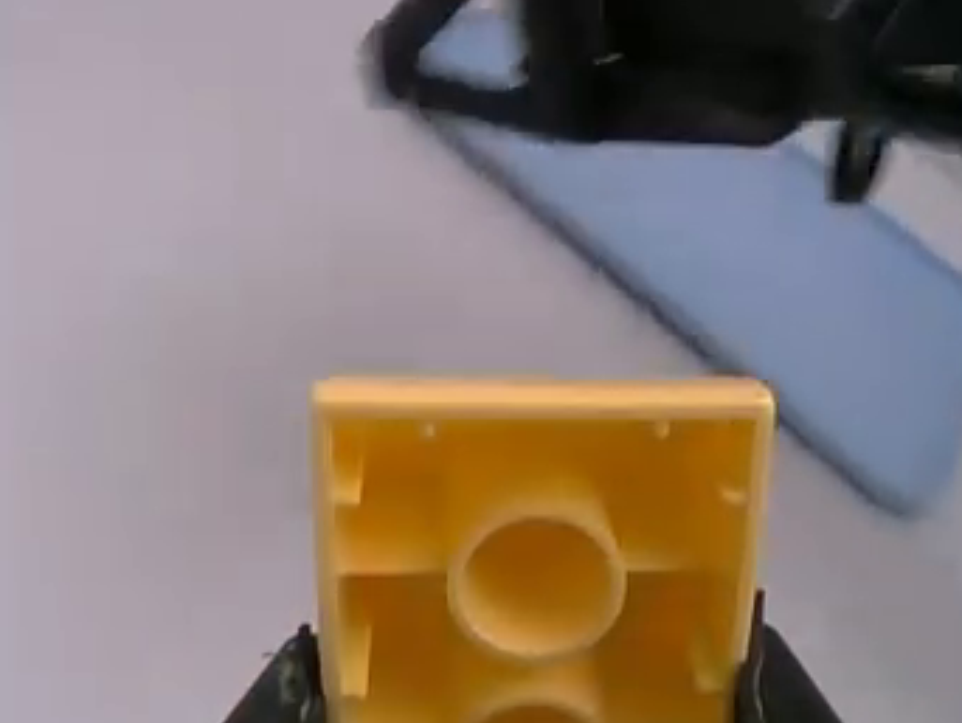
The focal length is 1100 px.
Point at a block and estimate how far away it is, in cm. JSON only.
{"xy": [535, 659], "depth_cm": 7.8}
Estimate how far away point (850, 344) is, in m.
0.62
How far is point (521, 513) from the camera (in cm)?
7.8
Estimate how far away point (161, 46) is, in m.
0.52
